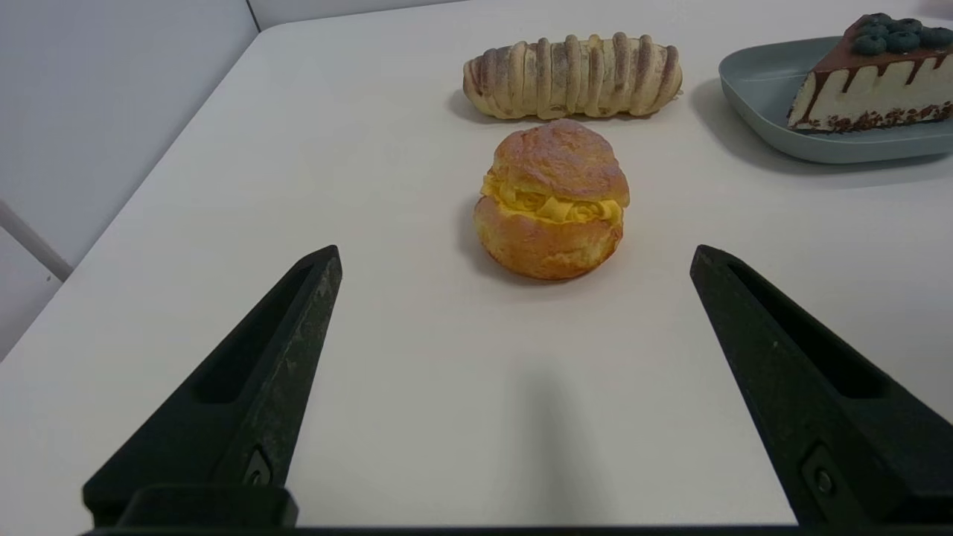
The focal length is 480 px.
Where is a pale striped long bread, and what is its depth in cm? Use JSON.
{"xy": [597, 77], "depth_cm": 31.3}
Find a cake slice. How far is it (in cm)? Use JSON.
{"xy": [878, 84], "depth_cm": 27.0}
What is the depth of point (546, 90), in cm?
32.2
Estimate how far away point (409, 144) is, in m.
0.342
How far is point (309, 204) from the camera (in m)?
0.304
